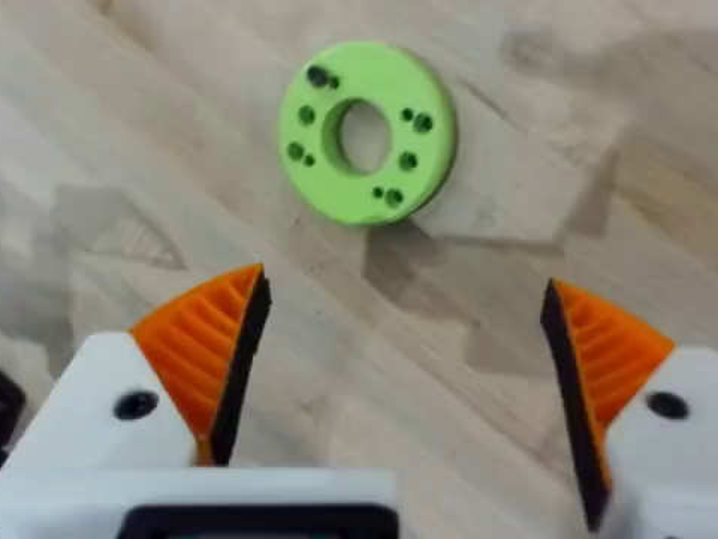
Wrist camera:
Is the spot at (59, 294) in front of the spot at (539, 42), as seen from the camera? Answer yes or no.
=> no
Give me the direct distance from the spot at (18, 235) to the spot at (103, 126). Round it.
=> 12 centimeters
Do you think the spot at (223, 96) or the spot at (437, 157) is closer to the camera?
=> the spot at (437, 157)
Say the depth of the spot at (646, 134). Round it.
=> 24 centimeters
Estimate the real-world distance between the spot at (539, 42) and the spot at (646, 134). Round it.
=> 6 centimeters
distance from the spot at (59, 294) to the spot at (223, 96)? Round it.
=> 20 centimeters
